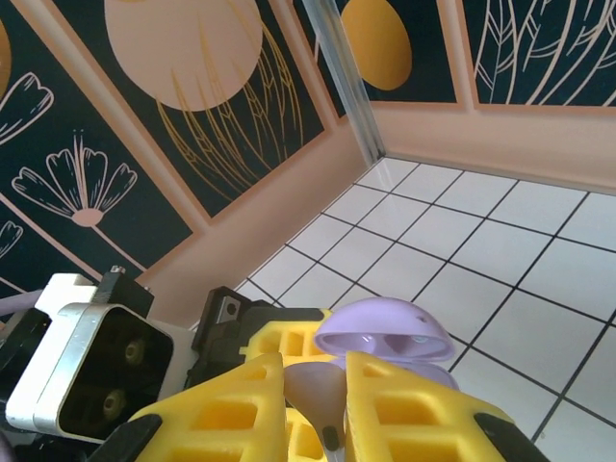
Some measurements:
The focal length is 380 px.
- Need depth of the shiny post at 345,77 from the camera. Roughly is fine.
- About 79 centimeters.
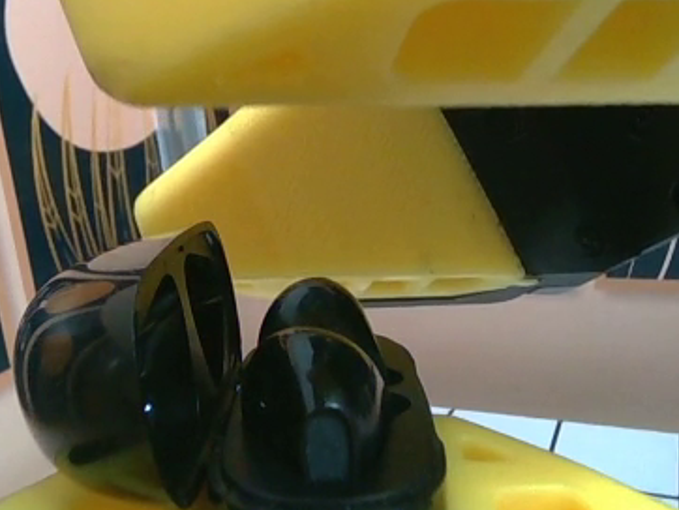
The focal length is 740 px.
- Need depth of the spot at pixel 156,383 from the camera. Roughly is fine.
- About 6 centimeters.
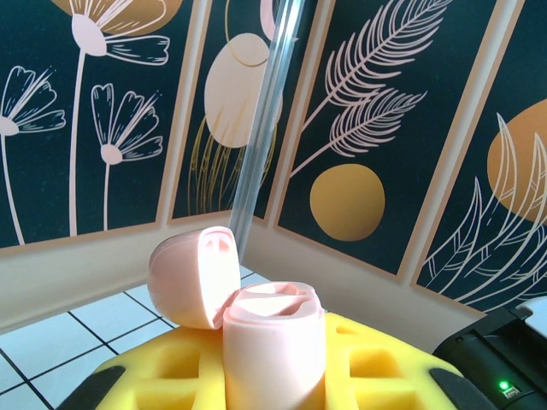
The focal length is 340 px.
- Need depth of the lid at 191,278 from the camera. Roughly is fine.
- About 7 centimeters.
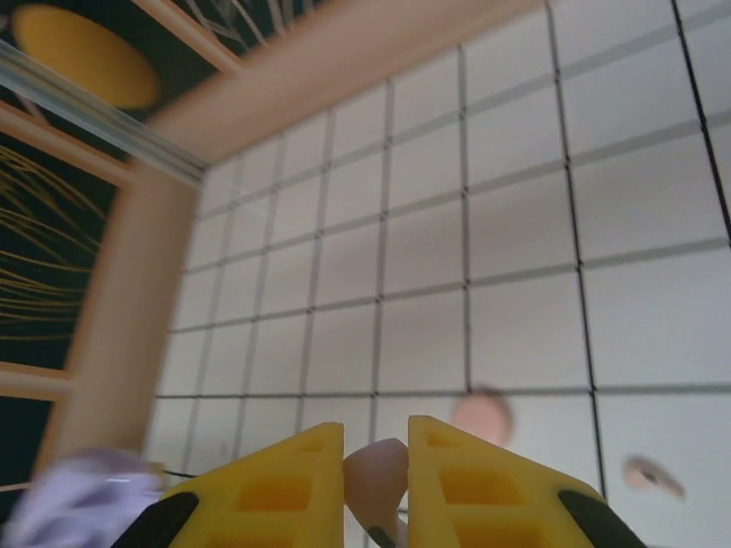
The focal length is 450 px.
- Need depth of the small pale earbud at 378,473 from the camera. Roughly is fine.
- About 9 centimeters.
